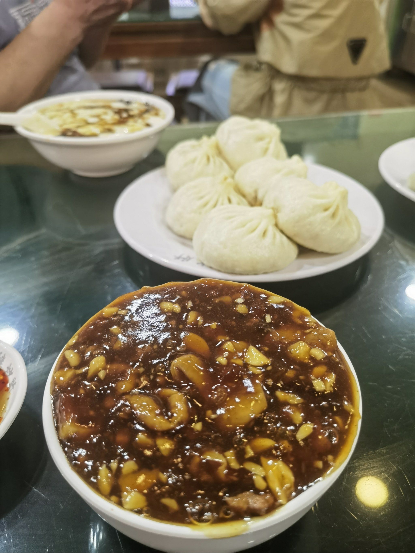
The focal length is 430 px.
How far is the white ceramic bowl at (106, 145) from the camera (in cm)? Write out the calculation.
Opposite edges: (15, 131), (173, 118)
Physical size: about 15.3 cm
Apparent size = sqrt((173 - 15)^2 + (131 - 118)^2) = 159 px
Distance = focal length * physical size / apparent size = 430 * 15.3 / 159 = 41.4 cm
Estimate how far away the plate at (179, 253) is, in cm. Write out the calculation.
Opposite edges: (115, 227), (383, 221)
Physical size: about 21.0 cm
Apparent size = sqrt((383 - 115)^2 + (227 - 221)^2) = 268 px
Distance = focal length * physical size / apparent size = 430 * 21.0 / 268 = 33.7 cm
